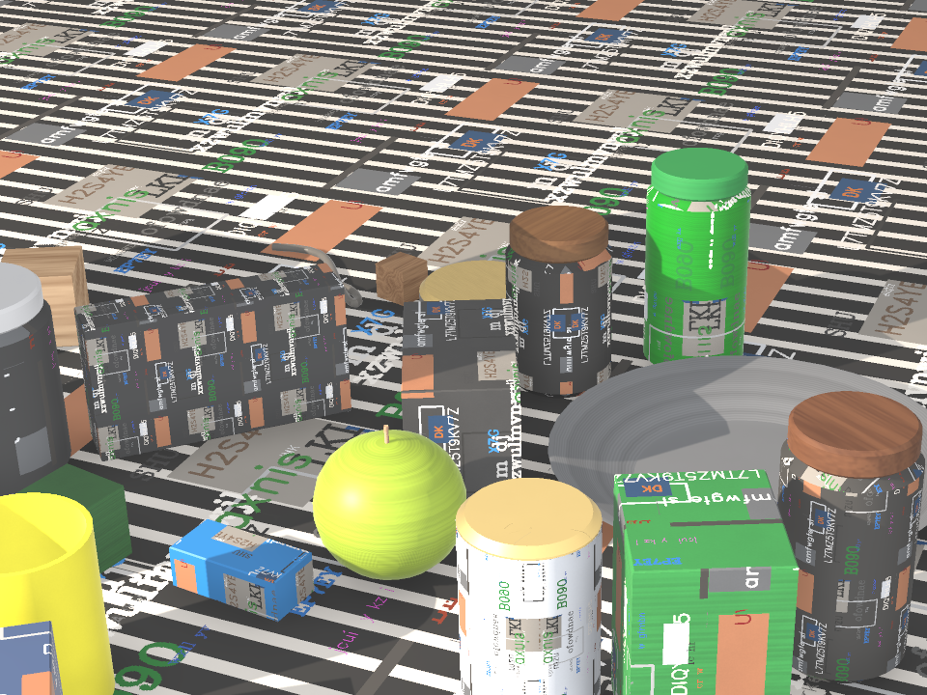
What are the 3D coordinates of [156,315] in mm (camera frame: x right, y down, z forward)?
(-184, -19, 1063)

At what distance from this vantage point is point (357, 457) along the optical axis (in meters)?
0.94

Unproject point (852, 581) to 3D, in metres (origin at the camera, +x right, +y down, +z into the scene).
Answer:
(0.184, 0.111, 0.840)

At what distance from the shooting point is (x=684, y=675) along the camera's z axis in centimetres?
77.8

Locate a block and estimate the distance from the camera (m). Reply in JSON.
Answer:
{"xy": [400, 277], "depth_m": 1.269}

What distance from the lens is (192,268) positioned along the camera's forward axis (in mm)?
1347

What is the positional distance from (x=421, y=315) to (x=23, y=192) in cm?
54.5

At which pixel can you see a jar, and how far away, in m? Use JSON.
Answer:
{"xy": [852, 531], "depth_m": 0.828}

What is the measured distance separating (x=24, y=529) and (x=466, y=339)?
0.30m

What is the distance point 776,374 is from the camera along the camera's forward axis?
3.703ft

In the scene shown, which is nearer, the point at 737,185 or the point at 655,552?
the point at 655,552

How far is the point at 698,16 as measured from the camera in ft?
6.28

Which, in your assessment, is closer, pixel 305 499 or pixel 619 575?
pixel 619 575

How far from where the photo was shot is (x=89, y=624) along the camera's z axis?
0.85 meters

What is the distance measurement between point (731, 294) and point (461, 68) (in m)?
0.70

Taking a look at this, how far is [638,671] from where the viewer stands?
2.547 feet

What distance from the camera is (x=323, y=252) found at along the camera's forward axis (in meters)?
1.35

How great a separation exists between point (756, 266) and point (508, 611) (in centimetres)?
60.3

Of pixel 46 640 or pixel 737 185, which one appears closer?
pixel 46 640
